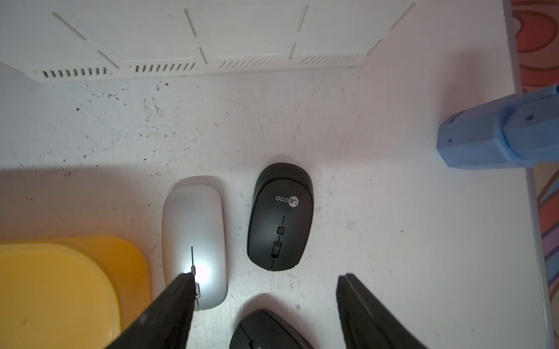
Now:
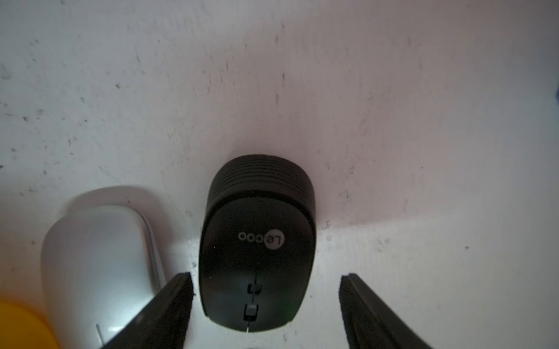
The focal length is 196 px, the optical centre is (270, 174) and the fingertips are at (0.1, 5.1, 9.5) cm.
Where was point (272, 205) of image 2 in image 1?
[294, 184]
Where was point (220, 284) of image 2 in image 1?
[261, 229]
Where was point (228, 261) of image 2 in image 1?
[268, 213]
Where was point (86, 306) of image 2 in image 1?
[187, 236]
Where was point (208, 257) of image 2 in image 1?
[258, 210]
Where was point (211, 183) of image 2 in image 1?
[257, 177]
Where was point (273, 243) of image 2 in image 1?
[292, 203]
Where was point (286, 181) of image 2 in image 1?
[300, 175]
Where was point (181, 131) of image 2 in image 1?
[244, 149]
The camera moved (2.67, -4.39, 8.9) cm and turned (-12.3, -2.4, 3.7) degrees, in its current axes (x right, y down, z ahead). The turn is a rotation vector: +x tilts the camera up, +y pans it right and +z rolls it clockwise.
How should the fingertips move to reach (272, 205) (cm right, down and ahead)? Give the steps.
In image 1: (294, 184)
Lens distortion: small
Without the rotation = (294, 184) rotated by (12.3, 2.4, -3.7) degrees = (302, 140)
Shift in y = 140 − 205 = -65 px
Pixels from centre = 140 − 174 = -34 px
Depth = (focal length × move down − pixels from centre × move ahead) ÷ shift = (196 × (-4.39) − (-34) × 8.9) ÷ (-65) = (-860.44 − (-302.6)) ÷ (-65) = -557.84 ÷ (-65) = 8.6 cm
Right of the camera = (x − centre x) × depth ÷ focal length = (272 − 270) × 8.6 ÷ 196 = 0.1 cm
Down from the camera = (y − centre y) × depth ÷ focal length = (205 − 174) × 8.6 ÷ 196 = 1.4 cm
Offset = (right, down, depth) − fingertips = (0.1, 1.4, 8.6) − (0.1, 5.1, 9.5) = (0.0, -3.7, -0.9) cm
Between the fingers? no
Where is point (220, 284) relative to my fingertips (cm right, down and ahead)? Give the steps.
In image 1: (261, 229)
Lens distortion: small
Without the rotation = (261, 229) rotated by (12.3, 2.4, -3.7) degrees = (272, 186)
Shift in y = 186 − 284 = -98 px
Pixels from centre = 186 − 174 = 12 px
Depth = (focal length × move down − pixels from centre × move ahead) ÷ shift = (196 × (-4.39) − 12 × 8.9) ÷ (-98) = (-860.44 − 106.8) ÷ (-98) = -967.24 ÷ (-98) = 9.9 cm
Right of the camera ≈ -2.5 cm
Down from the camera ≈ 5.2 cm
Offset = (right, down, depth) − fingertips = (-2.5, 5.2, 9.9) − (0.1, 5.1, 9.5) = (-2.6, 0.1, 0.4) cm
Between the fingers? maybe
